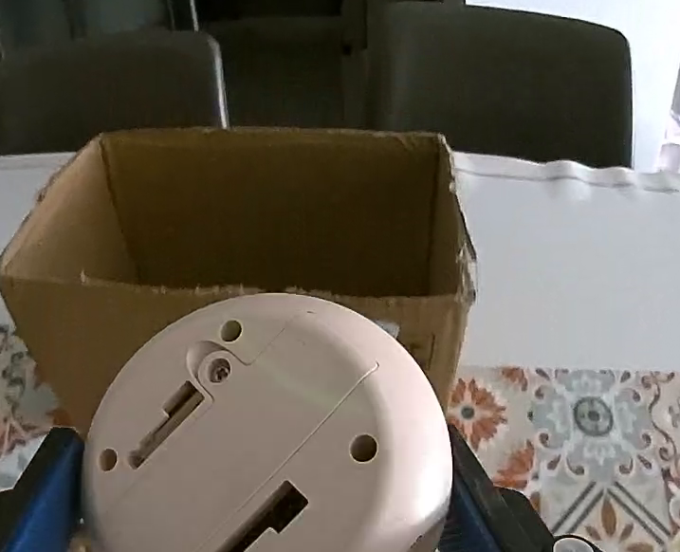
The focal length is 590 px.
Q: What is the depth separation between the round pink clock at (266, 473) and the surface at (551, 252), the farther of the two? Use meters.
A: 0.414 m.
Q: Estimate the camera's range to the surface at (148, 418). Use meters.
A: 0.095 m.
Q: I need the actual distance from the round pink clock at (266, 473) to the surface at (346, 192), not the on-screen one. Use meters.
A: 0.298 m.
